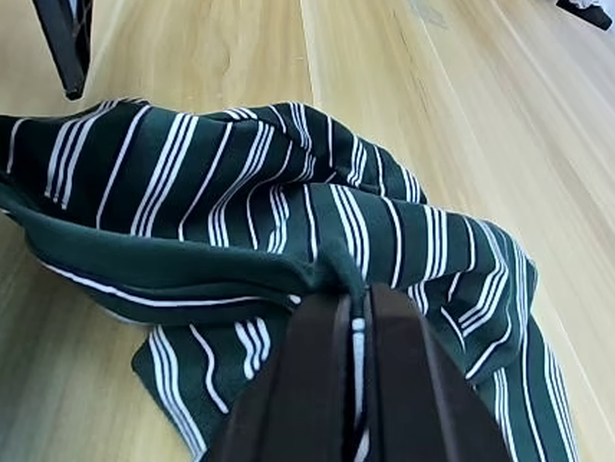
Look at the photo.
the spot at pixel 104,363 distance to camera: 17.3 cm.
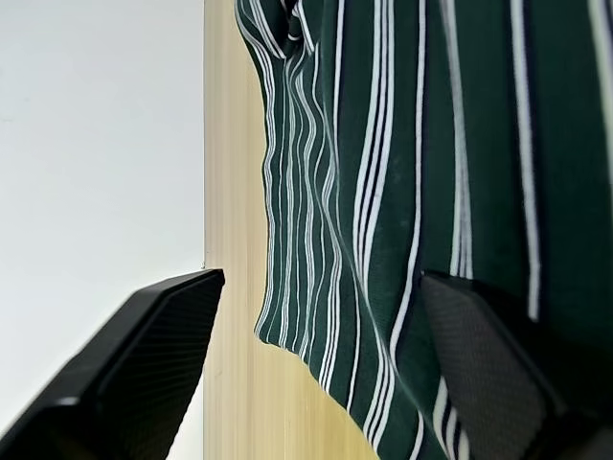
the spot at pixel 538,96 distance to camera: 7.0 cm.
